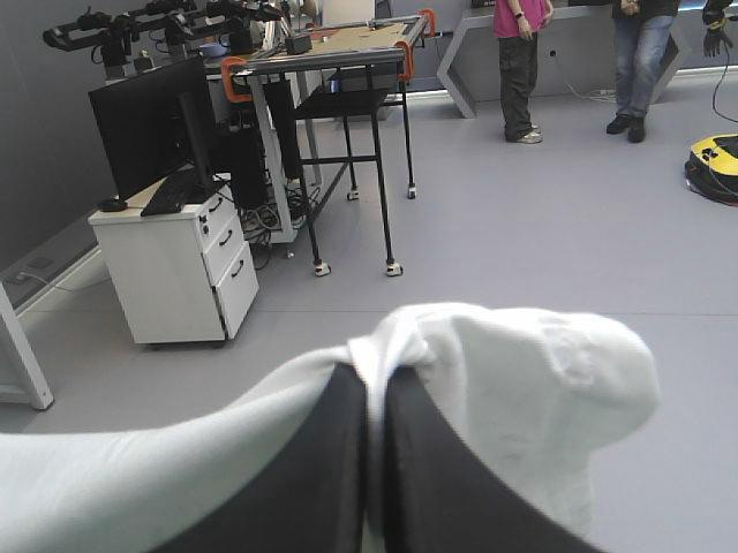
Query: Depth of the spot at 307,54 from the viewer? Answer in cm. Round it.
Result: 226
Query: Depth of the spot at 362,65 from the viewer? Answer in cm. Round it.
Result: 216
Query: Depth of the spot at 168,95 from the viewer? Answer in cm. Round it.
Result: 201
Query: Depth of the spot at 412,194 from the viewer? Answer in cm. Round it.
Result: 344
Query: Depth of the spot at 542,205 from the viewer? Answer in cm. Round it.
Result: 313
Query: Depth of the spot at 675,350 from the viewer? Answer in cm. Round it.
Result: 197
